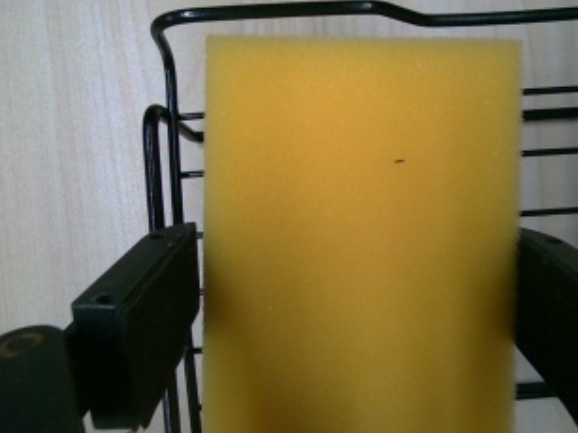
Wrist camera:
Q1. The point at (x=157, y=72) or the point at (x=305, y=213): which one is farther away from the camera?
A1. point at (x=157, y=72)

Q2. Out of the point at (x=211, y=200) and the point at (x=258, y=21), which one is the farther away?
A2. point at (x=258, y=21)

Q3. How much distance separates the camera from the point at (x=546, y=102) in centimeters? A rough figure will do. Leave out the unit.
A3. 15

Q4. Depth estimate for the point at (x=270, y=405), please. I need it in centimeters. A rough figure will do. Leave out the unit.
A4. 8

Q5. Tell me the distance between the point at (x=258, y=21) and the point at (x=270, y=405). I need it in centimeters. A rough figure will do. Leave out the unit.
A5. 13

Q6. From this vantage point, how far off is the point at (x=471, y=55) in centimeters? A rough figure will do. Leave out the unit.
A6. 7

